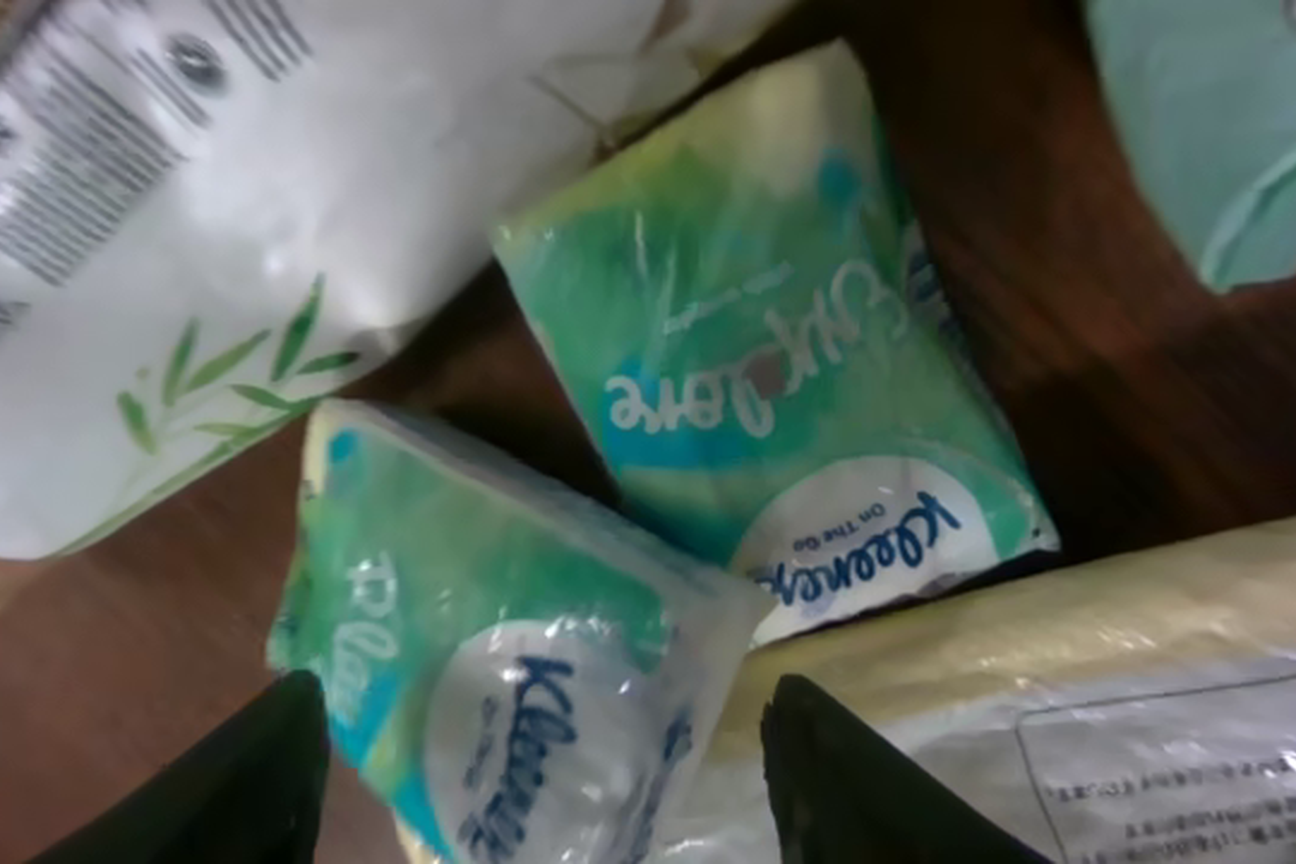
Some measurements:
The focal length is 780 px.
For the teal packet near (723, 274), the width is 0.05m.
